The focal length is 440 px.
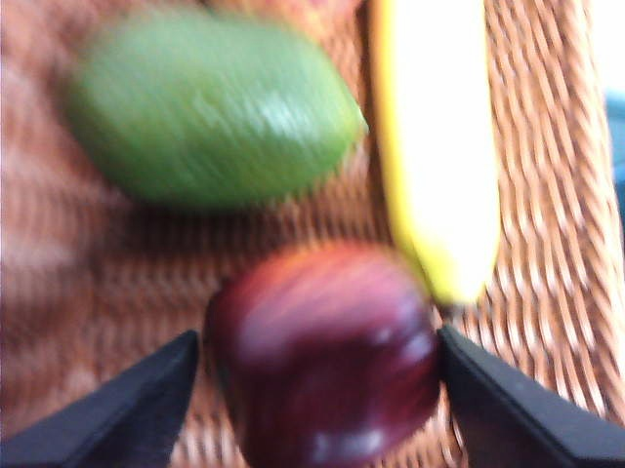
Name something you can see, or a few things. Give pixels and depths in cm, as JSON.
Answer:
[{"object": "banana", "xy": [434, 147], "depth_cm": 14.8}, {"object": "green fruit", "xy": [211, 117], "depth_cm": 11.2}, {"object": "plum", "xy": [322, 361], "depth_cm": 9.9}]

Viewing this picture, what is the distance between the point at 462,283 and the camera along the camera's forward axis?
0.465 feet

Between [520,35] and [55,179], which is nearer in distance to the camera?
[55,179]

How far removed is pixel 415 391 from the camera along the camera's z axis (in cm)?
10.4

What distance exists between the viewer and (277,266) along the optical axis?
11.4 centimetres

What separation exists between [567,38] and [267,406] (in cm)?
16.2

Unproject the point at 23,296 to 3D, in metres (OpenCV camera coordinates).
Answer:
(-0.073, 0.015, 0.110)

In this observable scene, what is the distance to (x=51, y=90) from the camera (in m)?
0.121

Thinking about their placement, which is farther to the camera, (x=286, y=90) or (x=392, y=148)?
(x=392, y=148)

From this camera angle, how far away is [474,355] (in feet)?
0.333

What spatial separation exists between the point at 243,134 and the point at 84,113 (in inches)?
1.53

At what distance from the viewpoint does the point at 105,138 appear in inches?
4.37

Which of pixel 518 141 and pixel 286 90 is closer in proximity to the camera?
pixel 286 90

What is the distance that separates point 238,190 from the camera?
12.6 centimetres

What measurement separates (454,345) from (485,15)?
0.479 ft

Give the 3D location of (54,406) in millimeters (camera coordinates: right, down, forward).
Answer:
(-72, 46, 120)

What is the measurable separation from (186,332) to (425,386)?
2.47 inches

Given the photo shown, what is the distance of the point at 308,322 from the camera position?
0.102 metres
